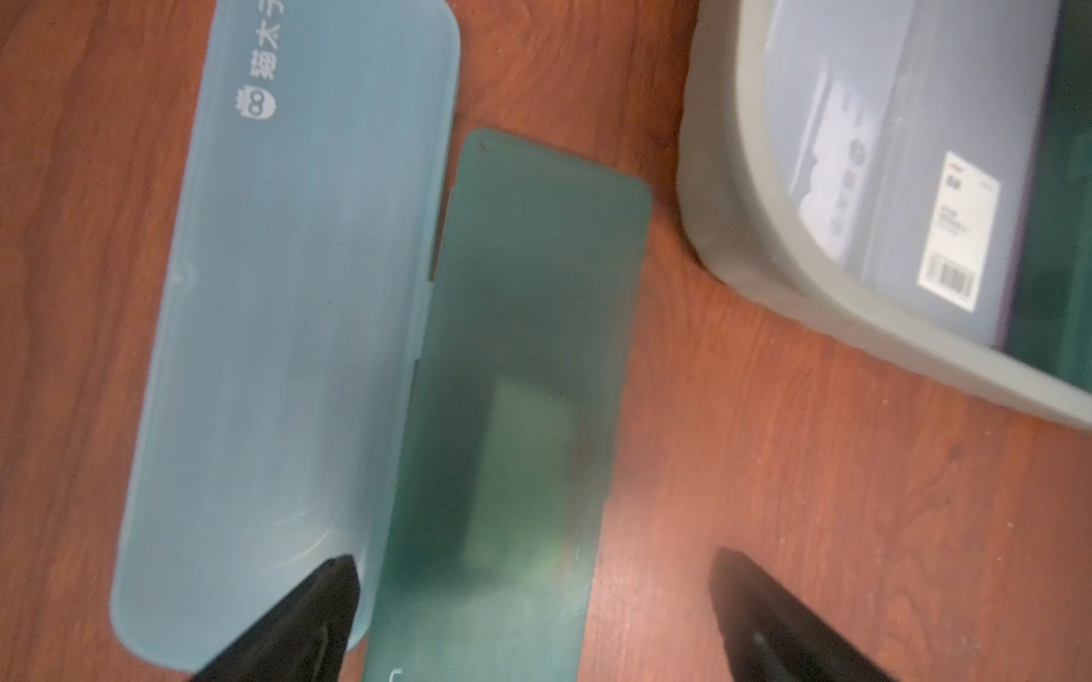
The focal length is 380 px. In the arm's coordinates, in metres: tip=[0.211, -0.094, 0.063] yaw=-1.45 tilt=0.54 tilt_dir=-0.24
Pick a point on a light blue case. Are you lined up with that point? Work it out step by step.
Light blue case: pixel (286, 351)
Spot straight below the gripper: (518, 518)
Error right in the image ~ -0.073 m
Error up in the image ~ 0.051 m
Image right, in the arm's axes = (cos(yaw), sin(yaw)) = (cos(-1.45), sin(-1.45)) = (0.121, -0.993)
Image up, in the arm's axes = (-sin(yaw), cos(yaw)) = (0.993, 0.121)
Move = error right * image right + error up * image up = -0.073 * (0.121, -0.993) + 0.051 * (0.993, 0.121) = (0.042, 0.079) m
Goal = tip + move = (0.211, -0.094) + (0.042, 0.079) = (0.253, -0.015) m
Length of the move = sqrt(0.042**2 + 0.079**2) = 0.089 m
Lined up (within 0.02 m)? 0.089 >= 0.02, so no
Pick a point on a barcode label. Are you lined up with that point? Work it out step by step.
Barcode label: pixel (964, 209)
Spot straight below the gripper: (518, 518)
Error right in the image ~ 0.184 m
Error up in the image ~ 0.108 m
Image right, in the arm's axes = (cos(yaw), sin(yaw)) = (cos(-1.45), sin(-1.45)) = (0.121, -0.993)
Image up, in the arm's axes = (-sin(yaw), cos(yaw)) = (0.993, 0.121)
Move = error right * image right + error up * image up = 0.184 * (0.121, -0.993) + 0.108 * (0.993, 0.121) = (0.130, -0.170) m
Goal = tip + move = (0.211, -0.094) + (0.130, -0.170) = (0.341, -0.264) m
Length of the move = sqrt(0.130**2 + (-0.170)**2) = 0.214 m
Lined up (within 0.02 m)? 0.214 >= 0.02, so no
